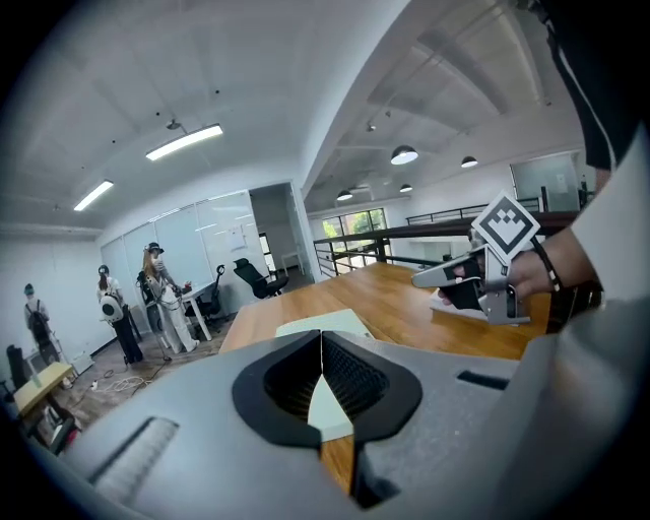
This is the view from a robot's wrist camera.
How far into the scene is the surface at (253,173), counting from the camera (meters)? A rough figure will do. Answer: about 2.7 metres
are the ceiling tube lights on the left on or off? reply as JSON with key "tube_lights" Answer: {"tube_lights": "on"}
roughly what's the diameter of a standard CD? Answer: 12 cm
Tell me if the surface at (350,155) is nearer to the camera than 6.3 metres. Answer: yes
What distance is the surface at (251,228) from the camera at (meters)? A rough figure will do. Answer: about 2.8 metres
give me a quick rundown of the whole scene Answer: A wrist or hand-held gripper view over a wooden table in a white-walled office, with a pale flat item on the table in front of the jaws. On the right, a hand wears a device with a black and white marker on it. Several people stand on the left, some wearing backpacks, near a white table and black office chairs.
I wonder if the surface at (238,304) is further away from the camera than the point at pixel (330,326). Answer: yes
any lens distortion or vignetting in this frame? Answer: Yes, it has strong fisheye distortion and the corners fade to black.
